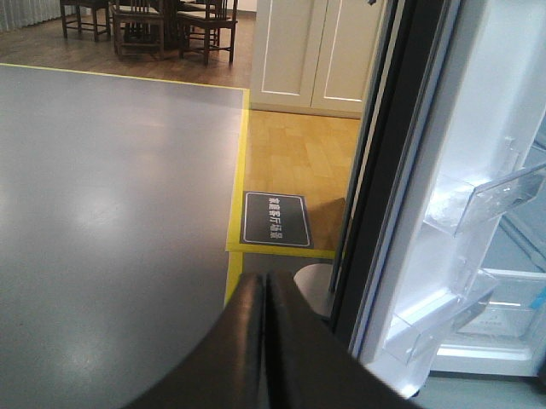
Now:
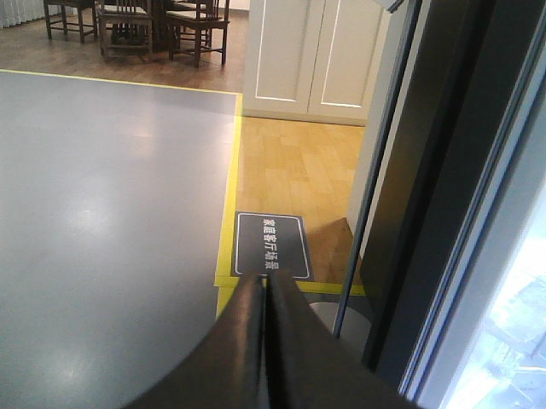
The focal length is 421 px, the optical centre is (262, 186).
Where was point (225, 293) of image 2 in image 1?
[235, 257]
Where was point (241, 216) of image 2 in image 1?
[249, 194]
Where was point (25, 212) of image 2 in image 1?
[55, 188]
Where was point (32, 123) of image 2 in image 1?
[55, 113]
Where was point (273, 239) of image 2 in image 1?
[277, 214]
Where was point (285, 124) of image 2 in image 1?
[289, 117]
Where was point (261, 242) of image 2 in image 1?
[267, 216]
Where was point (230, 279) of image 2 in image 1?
[239, 246]
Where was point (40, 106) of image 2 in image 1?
[61, 98]
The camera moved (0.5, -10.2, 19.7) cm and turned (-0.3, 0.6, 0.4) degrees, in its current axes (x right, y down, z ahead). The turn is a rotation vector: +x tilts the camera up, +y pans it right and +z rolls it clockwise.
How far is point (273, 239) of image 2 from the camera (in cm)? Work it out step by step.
Same point in image 1: (277, 214)
Lens distortion: small
With the camera's turn undone = (277, 214) rotated by (0.3, -0.6, -0.4) degrees = (273, 212)
Disparity in y = 212 - 239 = -27 px
Pixels from centre = 212 - 186 = 26 px
Depth = (focal length * move down - pixels from centre * move ahead) / disparity = (421 * (-10.2) - 26 * 19.7) / (-27) = (-4294.2 - 512.2) / (-27) = -4806.4 / (-27) = 178.0 cm
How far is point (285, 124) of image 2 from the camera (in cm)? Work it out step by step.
Same point in image 1: (289, 117)
Lens distortion: small
With the camera's turn undone = (289, 117) rotated by (0.3, -0.6, -0.4) degrees = (284, 115)
Disparity in y = 115 - 124 = -9 px, too small to triangulate
Depth ~ 313.9 cm
